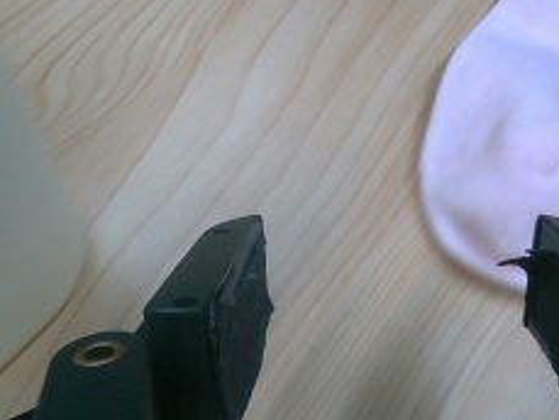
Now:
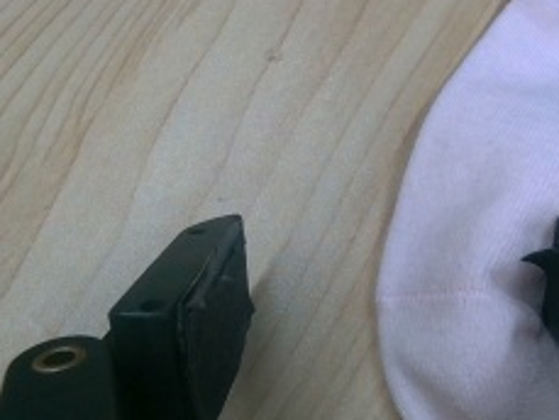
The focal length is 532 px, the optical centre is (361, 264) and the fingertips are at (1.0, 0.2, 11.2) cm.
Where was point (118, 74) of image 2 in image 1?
[223, 19]
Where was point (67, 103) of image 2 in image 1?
[187, 34]
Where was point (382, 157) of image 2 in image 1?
[412, 89]
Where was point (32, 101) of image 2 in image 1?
[162, 30]
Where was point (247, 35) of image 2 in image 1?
[316, 4]
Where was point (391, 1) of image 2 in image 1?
out of view
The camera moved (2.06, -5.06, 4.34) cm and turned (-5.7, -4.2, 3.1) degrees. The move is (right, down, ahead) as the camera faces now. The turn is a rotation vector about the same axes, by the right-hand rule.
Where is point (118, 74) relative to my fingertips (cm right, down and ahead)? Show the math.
Match in image 1: (223, 19)
Lens distortion: small
Corrected for the turn = (223, 19) rotated by (5.7, 4.2, -3.1) degrees = (243, -36)
Shift in x = 243 - 118 = 125 px
Pixels from centre = 243 - 361 = -118 px
Depth = (focal length × move right - pixels from centre × move ahead) / shift = (532 × 2.06 - (-118) × 4.34) / 125 = (1095.92 - (-512.12)) / 125 = 1608.04 / 125 = 12.9 cm
Right of the camera = (x - centre x) × depth / focal length = (118 - 361) × 12.9 / 532 = -5.9 cm
Down from the camera = (y - centre y) × depth / focal length = (74 - 264) × 12.9 / 532 = -4.6 cm
From the fingertips = (right, down, depth) - fingertips = (-5.9, -4.6, 12.9) - (1.0, 0.2, 11.2) = (-6.9, -4.8, 1.7) cm
Between the fingers? no
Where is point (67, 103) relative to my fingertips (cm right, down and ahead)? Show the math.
Match in image 1: (187, 34)
Lens distortion: small
Corrected for the turn = (187, 34) rotated by (5.7, 4.2, -3.1) degrees = (208, -17)
Shift in x = 208 - 67 = 141 px
Pixels from centre = 208 - 361 = -153 px
Depth = (focal length × move right - pixels from centre × move ahead) / shift = (532 × 2.06 - (-153) × 4.34) / 141 = (1095.92 - (-664.02)) / 141 = 1759.94 / 141 = 12.5 cm
Right of the camera = (x - centre x) × depth / focal length = (67 - 361) × 12.5 / 532 = -6.9 cm
Down from the camera = (y - centre y) × depth / focal length = (103 - 264) × 12.5 / 532 = -3.8 cm
From the fingertips = (right, down, depth) - fingertips = (-6.9, -3.8, 12.5) - (1.0, 0.2, 11.2) = (-7.9, -4.0, 1.3) cm
Between the fingers? no
